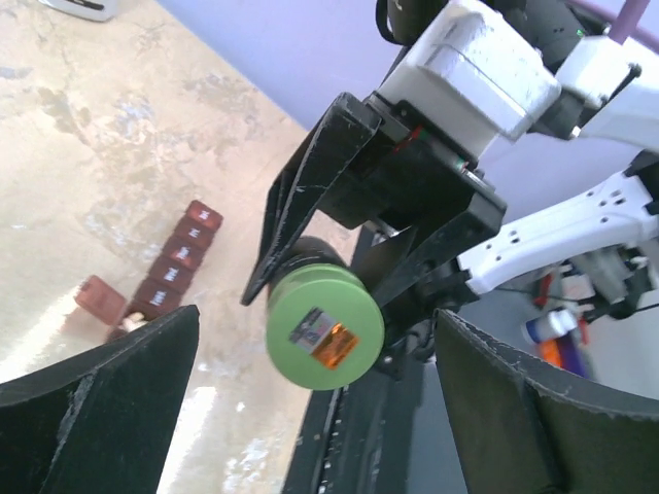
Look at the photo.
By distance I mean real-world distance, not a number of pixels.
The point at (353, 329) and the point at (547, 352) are 79.7 cm apart.
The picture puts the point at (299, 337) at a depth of 16.4 cm.
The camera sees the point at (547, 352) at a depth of 81.6 cm.
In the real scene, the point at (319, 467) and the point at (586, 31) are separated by 43.4 cm, point to point.
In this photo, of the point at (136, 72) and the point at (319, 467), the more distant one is the point at (136, 72).
